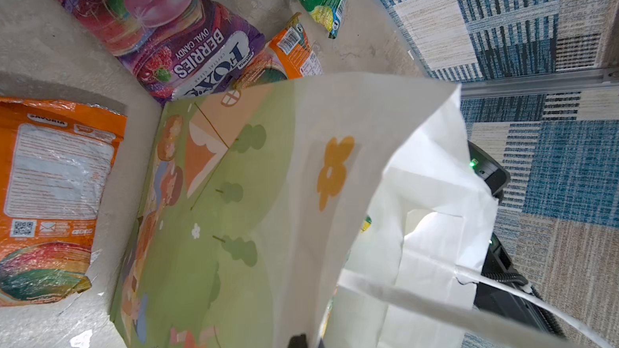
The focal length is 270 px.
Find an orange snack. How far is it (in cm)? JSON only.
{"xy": [26, 153], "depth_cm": 18.5}
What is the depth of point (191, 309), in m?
0.146
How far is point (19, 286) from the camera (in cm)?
19.2
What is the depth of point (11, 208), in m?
0.180
